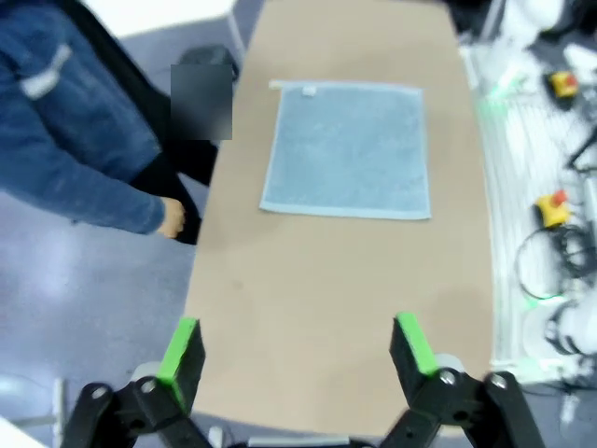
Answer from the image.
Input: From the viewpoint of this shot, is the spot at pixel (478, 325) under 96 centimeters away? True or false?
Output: True
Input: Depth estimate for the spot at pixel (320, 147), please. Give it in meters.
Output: Roughly 0.717 meters.
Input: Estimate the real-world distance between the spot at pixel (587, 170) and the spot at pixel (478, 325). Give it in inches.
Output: Just about 25.2 inches.
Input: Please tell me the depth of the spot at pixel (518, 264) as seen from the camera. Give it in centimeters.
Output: 71.1 centimeters.
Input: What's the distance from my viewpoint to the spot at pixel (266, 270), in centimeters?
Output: Maybe 64.0 centimeters.
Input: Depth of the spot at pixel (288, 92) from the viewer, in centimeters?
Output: It's 78.2 centimeters away.
